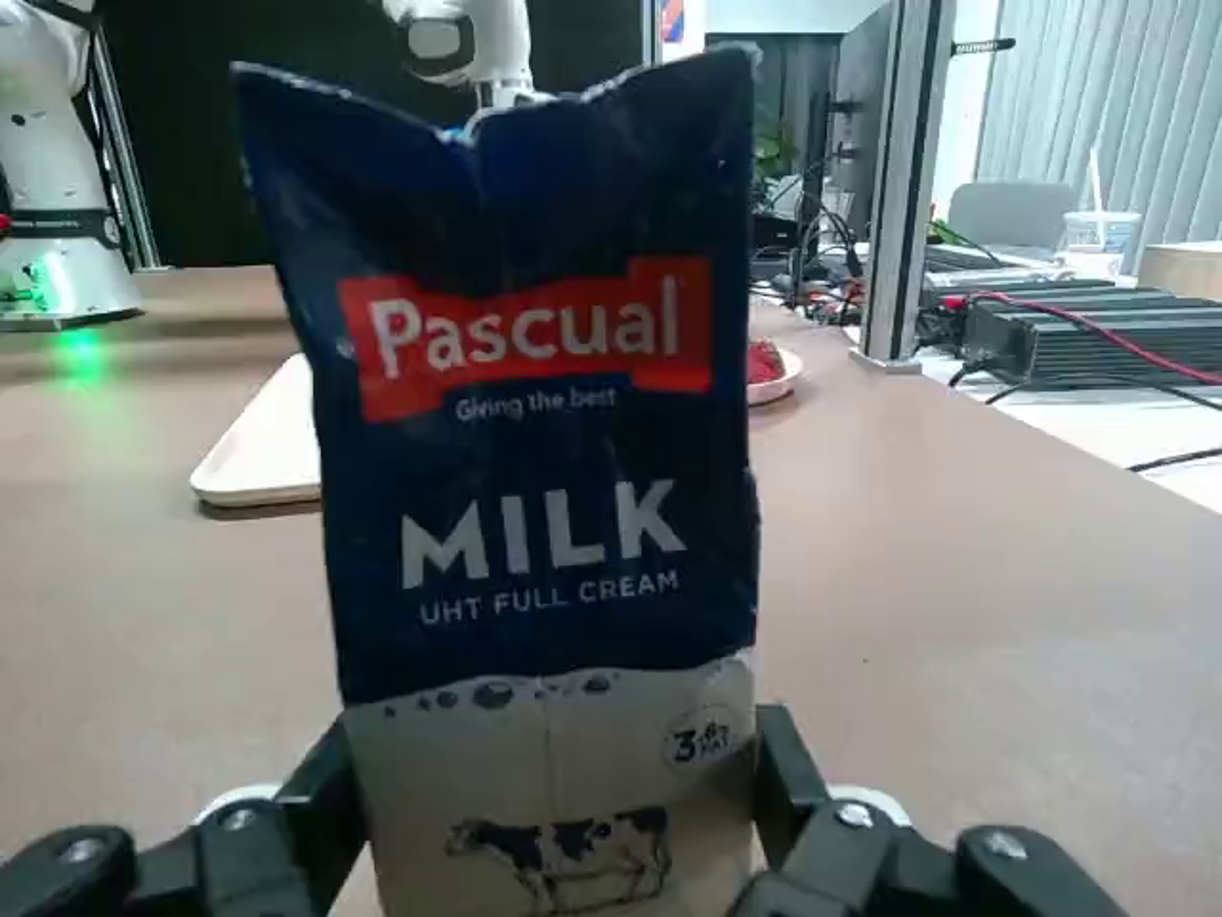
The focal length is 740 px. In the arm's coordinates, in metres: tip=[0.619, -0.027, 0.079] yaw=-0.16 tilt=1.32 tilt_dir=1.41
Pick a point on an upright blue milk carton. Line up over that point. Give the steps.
Upright blue milk carton: pixel (547, 478)
Where the gripper would land: below the picture
Gap right in the picture ≈ -0.001 m
Gap up in the picture ≈ -0.026 m (measured in the arm's xy plane; from this camera angle, the point appears above the landing spot)
Picture right, in the arm's axes = (cos(yaw), sin(yaw)) = (cos(-0.16), sin(-0.16)) = (0.987, -0.159)
Picture up, in the arm's axes = (-sin(yaw), cos(yaw)) = (0.159, 0.987)
Move = gap right · picture right + gap up · picture up = -0.001 · (0.987, -0.159) + (-0.026) · (0.159, 0.987) = (-0.005, -0.026) m
Target = tip + move = (0.619, -0.027) + (-0.005, -0.026) = (0.614, -0.053) m
Length of the move = √((-0.005)² + (-0.026)²) = 0.026 m
Lined up before moving (within 0.02 m)? 0.026 ≥ 0.02, so no
